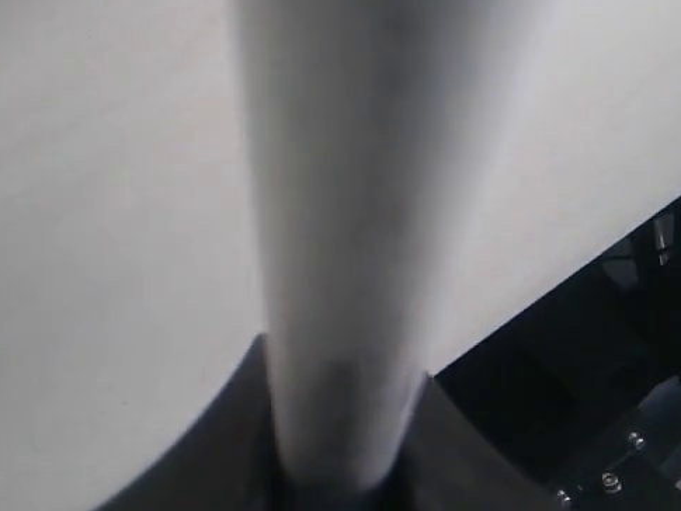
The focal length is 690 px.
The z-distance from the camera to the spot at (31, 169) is 23.3 centimetres.
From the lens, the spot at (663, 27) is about 32.8 centimetres away.
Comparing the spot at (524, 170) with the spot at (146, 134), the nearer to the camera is the spot at (146, 134).
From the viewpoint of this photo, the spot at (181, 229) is 26.3 centimetres away.
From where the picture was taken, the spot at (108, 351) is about 26.9 centimetres away.
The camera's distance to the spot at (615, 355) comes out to 52.3 centimetres.
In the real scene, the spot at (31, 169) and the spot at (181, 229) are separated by 5.7 centimetres, point to point.
